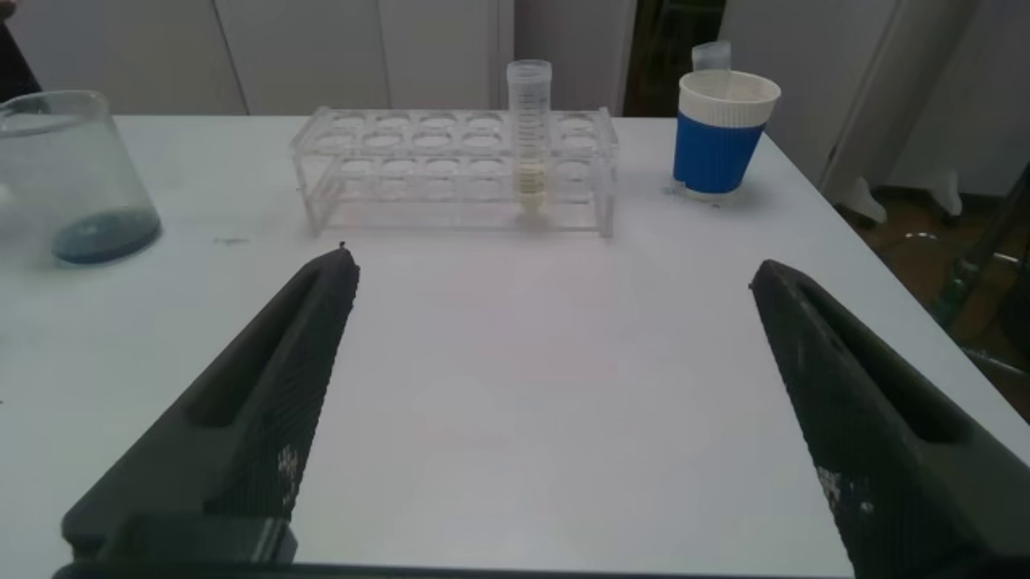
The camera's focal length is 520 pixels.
How much is the width of the blue-and-white paper cup?
2.5 inches.
The blue-and-white paper cup — real length?
4.1 inches.
Camera-to-blue-and-white paper cup range?
16.3 inches.
